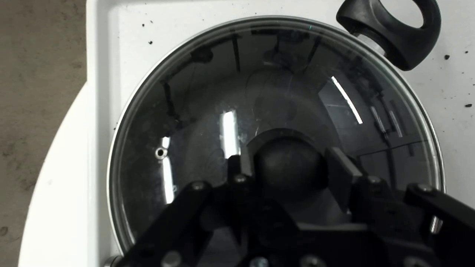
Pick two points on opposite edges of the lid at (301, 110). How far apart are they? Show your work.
True span ≈ 22.4 cm
Edges: (111, 149), (410, 89)
Apparent span = √((410 − 111)² + (149 − 89)²) = 305 px
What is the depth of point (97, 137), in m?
0.310
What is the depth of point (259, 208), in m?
0.098
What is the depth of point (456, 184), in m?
0.324
